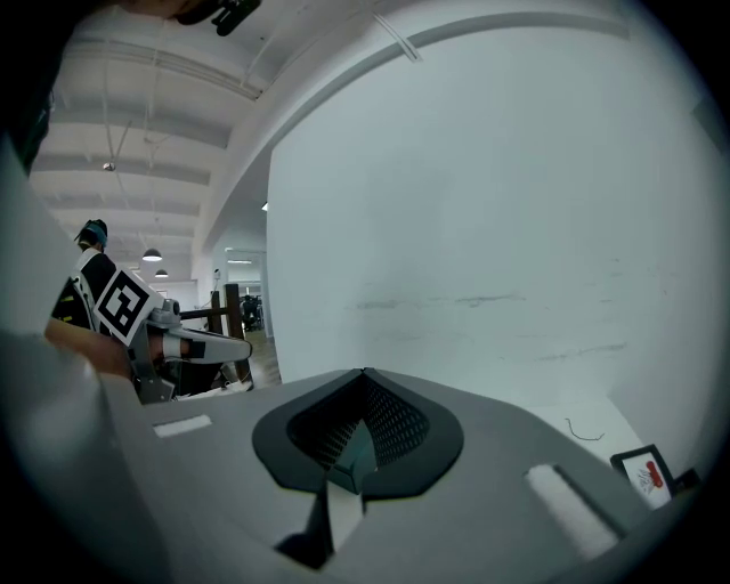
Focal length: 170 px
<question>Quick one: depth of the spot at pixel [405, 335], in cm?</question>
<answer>~47.2cm.</answer>
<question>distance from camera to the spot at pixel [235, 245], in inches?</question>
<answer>~140.1in.</answer>
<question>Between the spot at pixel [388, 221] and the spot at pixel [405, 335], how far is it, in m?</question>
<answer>~0.332m.</answer>
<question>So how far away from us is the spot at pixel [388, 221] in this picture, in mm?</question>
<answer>~481mm.</answer>
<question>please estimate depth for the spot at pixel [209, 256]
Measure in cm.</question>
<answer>~316.8cm.</answer>
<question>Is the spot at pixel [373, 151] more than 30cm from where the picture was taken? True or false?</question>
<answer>True.</answer>
